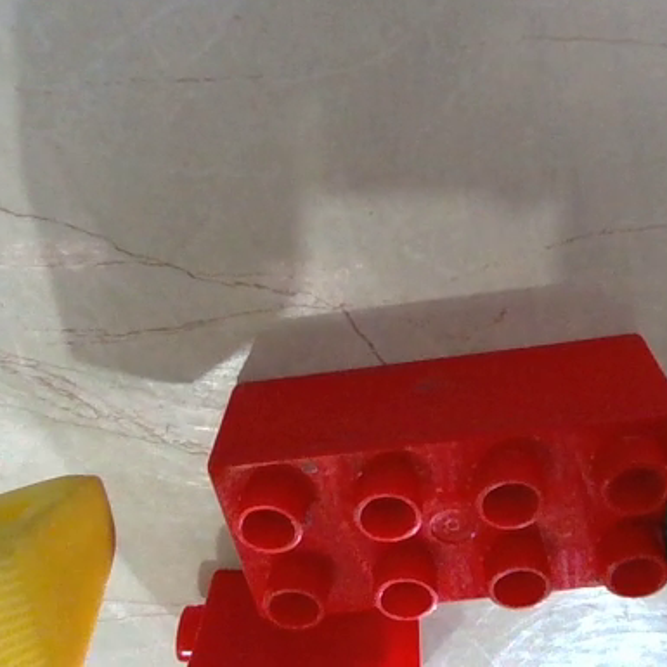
The red block at column 510, row 477 - right of the hand or not? Return a boolean.
True
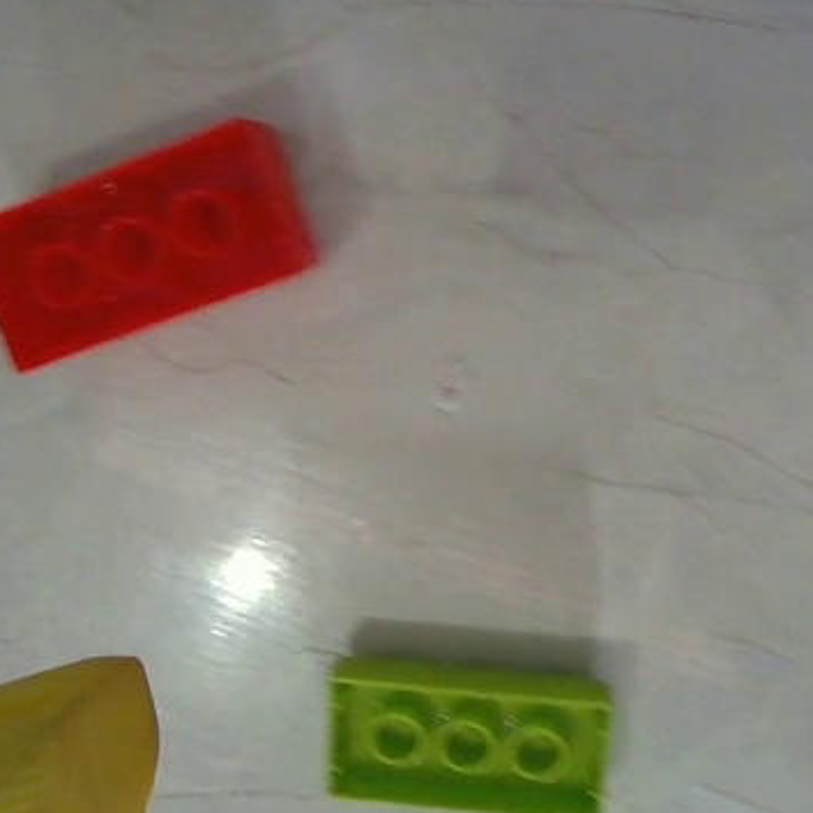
The red lego at column 187, row 226 - right of the hand or not? Return a boolean.
False
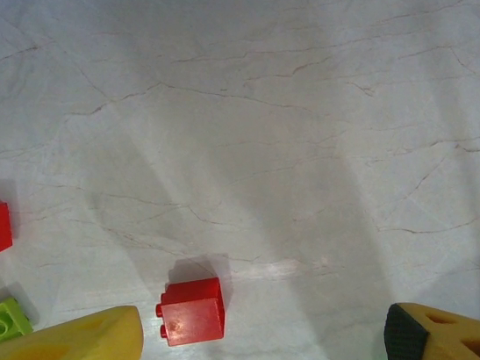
The green brick - right of the hand or not? Return a boolean.
False
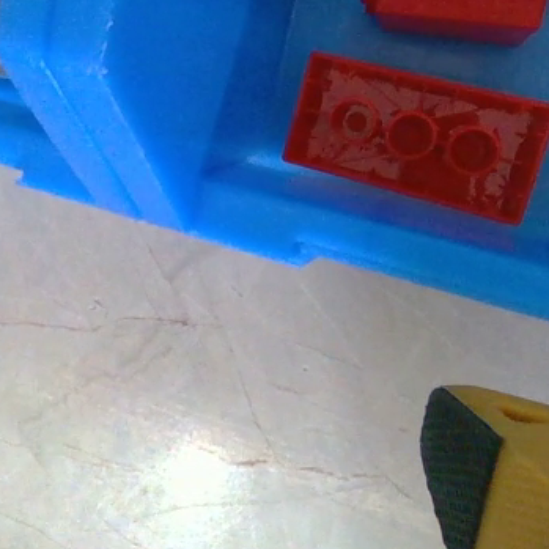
The red lego at column 456, row 145 - right of the hand or not? Return a boolean.
True
